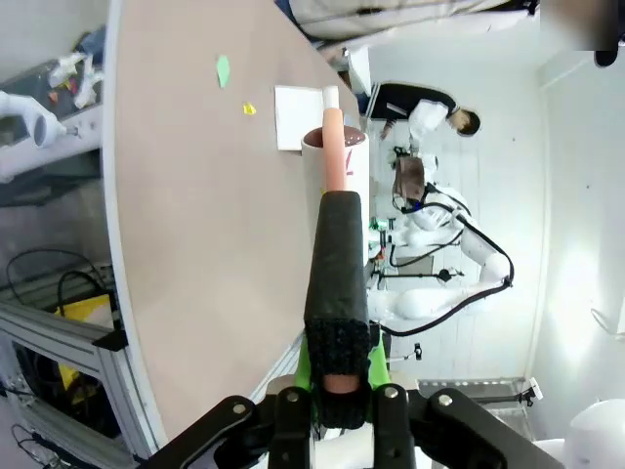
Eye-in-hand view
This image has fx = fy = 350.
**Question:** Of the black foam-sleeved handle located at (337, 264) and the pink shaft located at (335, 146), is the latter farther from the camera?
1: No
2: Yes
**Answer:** 2

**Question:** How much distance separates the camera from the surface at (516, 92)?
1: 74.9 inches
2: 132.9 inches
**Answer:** 2

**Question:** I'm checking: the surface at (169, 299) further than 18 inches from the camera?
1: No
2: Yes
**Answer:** 1

